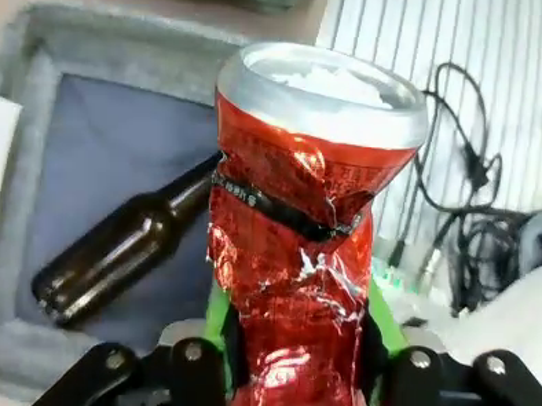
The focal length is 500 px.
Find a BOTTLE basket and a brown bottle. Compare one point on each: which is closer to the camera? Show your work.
BOTTLE basket: at (2, 73), depth ≈ 30.3 cm
Brown bottle: at (117, 253), depth ≈ 35.2 cm
Compare the depths: 30.3 < 35.2
Answer: BOTTLE basket
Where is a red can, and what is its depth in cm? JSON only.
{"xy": [303, 253], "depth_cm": 11.9}
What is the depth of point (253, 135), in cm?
10.9
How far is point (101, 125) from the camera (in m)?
0.395
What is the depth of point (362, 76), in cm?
12.0
